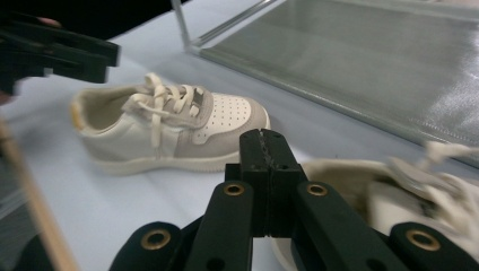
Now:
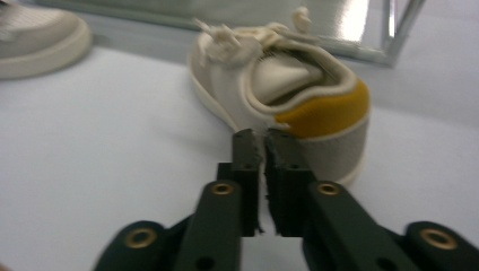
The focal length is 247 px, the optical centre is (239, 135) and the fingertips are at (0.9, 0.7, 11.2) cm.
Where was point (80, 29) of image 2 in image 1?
[266, 126]
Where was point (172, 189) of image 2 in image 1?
out of view
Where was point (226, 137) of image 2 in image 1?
out of view
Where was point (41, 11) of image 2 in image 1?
[232, 105]
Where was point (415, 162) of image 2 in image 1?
out of view
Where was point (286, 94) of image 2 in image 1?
out of view
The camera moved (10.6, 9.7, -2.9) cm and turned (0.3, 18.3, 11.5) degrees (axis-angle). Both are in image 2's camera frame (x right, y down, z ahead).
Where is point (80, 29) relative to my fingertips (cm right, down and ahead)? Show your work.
Same point in image 1: (266, 126)
Lens distortion: small
With the camera's turn undone = (266, 126) rotated by (-0.3, -18.3, -11.5) degrees = (184, 130)
Shift in x = 184 - 80 = 104 px
Pixels from centre = 184 - 239 = -55 px
Depth = (focal length · move right - pixels from centre · move ahead) / shift = (247 · 10.6 - (-55) · (-2.9)) / 104 = (2618.2 - 159.5) / 104 = 2458.7 / 104 = 23.6 cm
Right of the camera ≈ -15.3 cm
Down from the camera ≈ -10.3 cm
From the fingertips = (right, down, depth) - fingertips = (-15.3, -10.3, 23.6) - (0.9, 0.7, 11.2) = (-16.2, -11.0, 12.4) cm
Is that point where the fingertips would close? no
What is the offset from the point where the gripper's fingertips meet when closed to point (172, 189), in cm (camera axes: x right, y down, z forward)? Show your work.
Same point in image 1: out of view, so can't triangulate
Depth ≈ 14.8 cm
Right of the camera = (x - centre x) · depth / focal length = (172 - 239) · 14.8 / 247 = -4.0 cm
Down from the camera = (y - centre y) · depth / focal length = (189 - 135) · 14.8 / 247 = 3.2 cm
From the fingertips = (right, down, depth) - fingertips = (-4.0, 3.2, 14.8) - (0.9, 0.7, 11.2) = (-4.9, 2.5, 3.6) cm
Is that point where the fingertips would close? no
